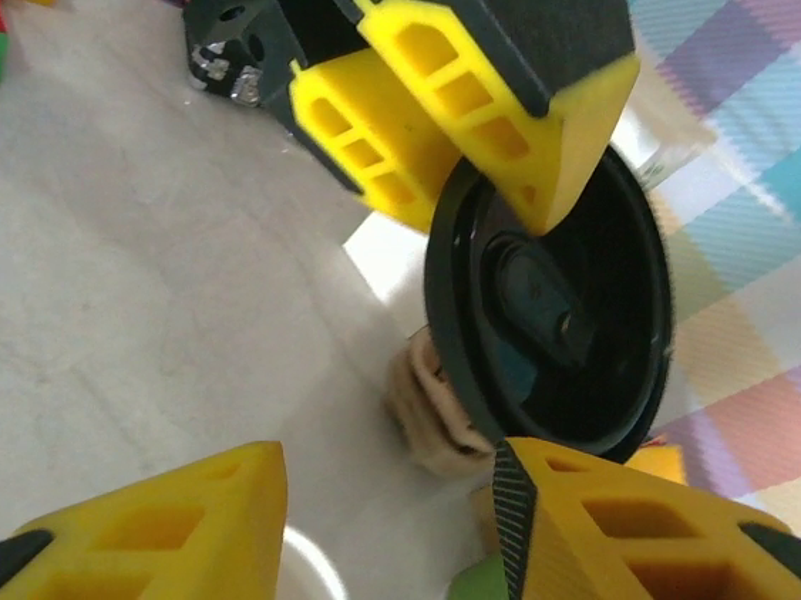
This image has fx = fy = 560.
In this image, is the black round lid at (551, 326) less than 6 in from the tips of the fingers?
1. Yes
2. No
1. Yes
